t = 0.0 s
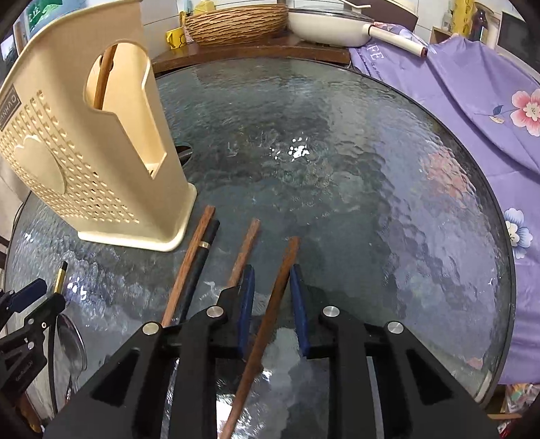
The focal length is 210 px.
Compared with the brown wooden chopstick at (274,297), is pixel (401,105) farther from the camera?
Yes.

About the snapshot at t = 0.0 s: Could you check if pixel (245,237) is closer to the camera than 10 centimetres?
No.

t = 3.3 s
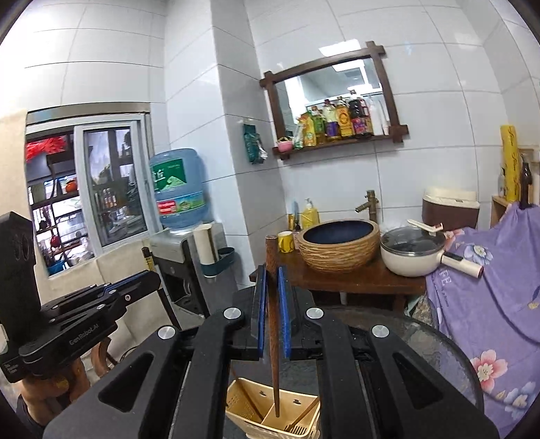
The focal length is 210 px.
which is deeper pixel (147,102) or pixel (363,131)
Pixel (147,102).

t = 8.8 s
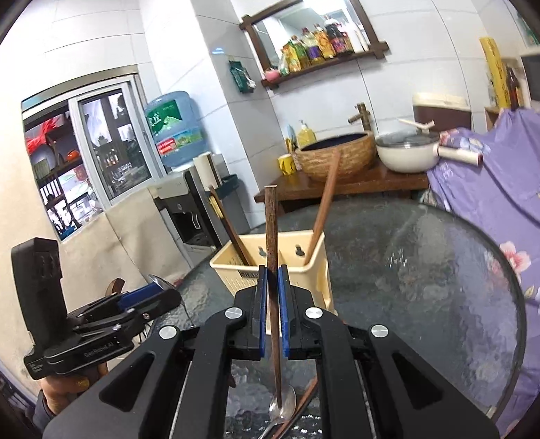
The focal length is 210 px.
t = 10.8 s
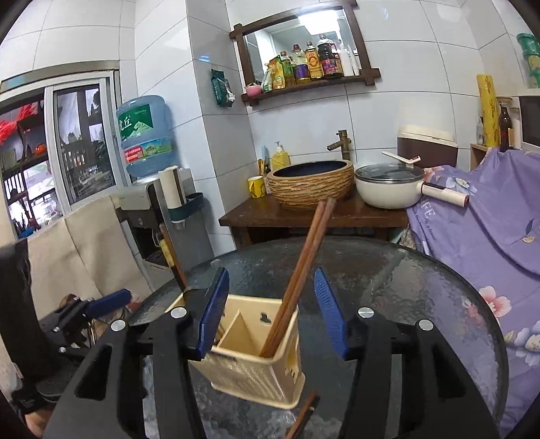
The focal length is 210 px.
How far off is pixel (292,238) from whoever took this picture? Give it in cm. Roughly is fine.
67 centimetres.

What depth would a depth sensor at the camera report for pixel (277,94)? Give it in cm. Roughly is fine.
103 centimetres.

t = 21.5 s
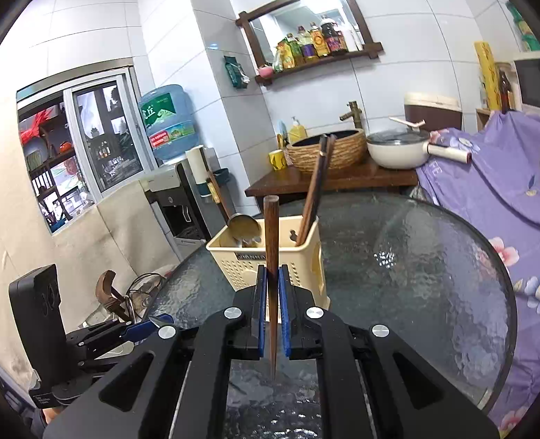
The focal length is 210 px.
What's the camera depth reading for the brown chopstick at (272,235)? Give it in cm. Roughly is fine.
11 centimetres.

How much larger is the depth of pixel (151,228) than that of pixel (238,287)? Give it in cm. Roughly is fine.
81 centimetres.

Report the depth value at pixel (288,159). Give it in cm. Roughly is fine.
123 centimetres.

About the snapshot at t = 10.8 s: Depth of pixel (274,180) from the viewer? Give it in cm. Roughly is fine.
85 centimetres.

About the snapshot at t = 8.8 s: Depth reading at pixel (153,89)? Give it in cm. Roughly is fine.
106 centimetres.

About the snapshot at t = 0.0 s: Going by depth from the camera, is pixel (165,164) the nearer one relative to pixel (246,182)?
Yes.

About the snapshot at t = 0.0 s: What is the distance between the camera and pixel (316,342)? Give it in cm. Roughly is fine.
6 centimetres.

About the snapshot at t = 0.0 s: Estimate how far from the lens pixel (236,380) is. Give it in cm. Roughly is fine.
10 centimetres.

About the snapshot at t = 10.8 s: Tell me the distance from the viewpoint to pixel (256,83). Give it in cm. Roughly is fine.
108 centimetres.

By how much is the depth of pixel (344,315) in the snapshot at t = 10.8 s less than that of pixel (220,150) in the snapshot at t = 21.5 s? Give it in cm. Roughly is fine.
101 centimetres.

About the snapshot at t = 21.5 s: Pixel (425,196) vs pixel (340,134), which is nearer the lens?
Pixel (425,196).

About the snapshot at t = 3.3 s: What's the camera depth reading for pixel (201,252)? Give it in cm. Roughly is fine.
93 centimetres.

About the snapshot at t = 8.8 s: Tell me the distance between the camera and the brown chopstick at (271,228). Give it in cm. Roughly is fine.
11 centimetres.

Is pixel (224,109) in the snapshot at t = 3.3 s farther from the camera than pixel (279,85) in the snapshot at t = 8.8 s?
No.

